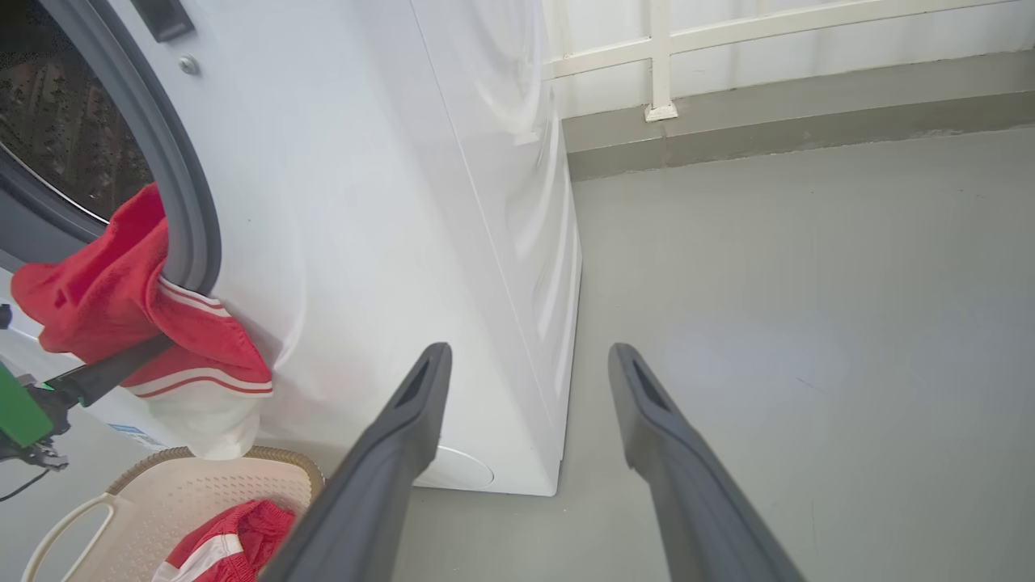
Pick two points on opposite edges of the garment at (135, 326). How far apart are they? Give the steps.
True span: about 19.8 cm
Edge pixels: (86, 246), (217, 459)
Span in pixels = sqrt((217 - 86)^2 + (459 - 246)^2) = 250 px
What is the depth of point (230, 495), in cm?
46.3
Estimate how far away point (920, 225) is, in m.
0.580
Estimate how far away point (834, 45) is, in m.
0.815
